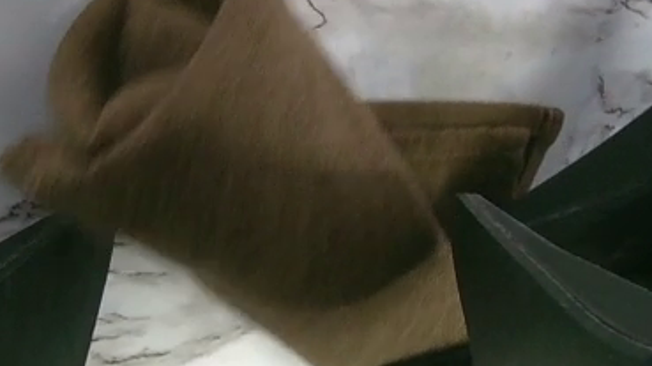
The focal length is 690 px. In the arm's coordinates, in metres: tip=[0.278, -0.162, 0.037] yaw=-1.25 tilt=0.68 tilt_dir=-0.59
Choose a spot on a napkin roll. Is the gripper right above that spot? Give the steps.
Napkin roll: pixel (244, 177)
Spot straight below the gripper: (279, 210)
Error right in the picture: about -0.010 m
Error up in the picture: about 0.015 m
Picture right, in the arm's axes = (cos(yaw), sin(yaw)) = (cos(-1.25), sin(-1.25)) = (0.315, -0.949)
Picture up, in the arm's axes = (-sin(yaw), cos(yaw)) = (0.949, 0.315)
Move = error right * picture right + error up * picture up = -0.010 * (0.315, -0.949) + 0.015 * (0.949, 0.315) = (0.011, 0.014) m
Goal = tip + move = (0.278, -0.162) + (0.011, 0.014) = (0.289, -0.148) m
Length of the move = sqrt(0.011^2 + 0.014^2) = 0.018 m
Lined up (within 0.02 m)? 0.018 < 0.02, so yes
